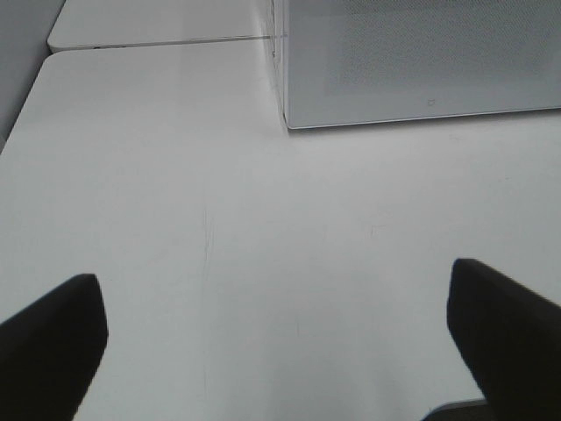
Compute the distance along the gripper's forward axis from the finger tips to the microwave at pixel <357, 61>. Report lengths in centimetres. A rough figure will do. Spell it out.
Thirty-eight centimetres.

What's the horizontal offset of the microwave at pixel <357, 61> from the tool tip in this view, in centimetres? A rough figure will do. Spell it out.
Right: nine centimetres.

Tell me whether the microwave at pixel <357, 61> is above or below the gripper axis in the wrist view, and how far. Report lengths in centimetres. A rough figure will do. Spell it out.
Up: four centimetres.

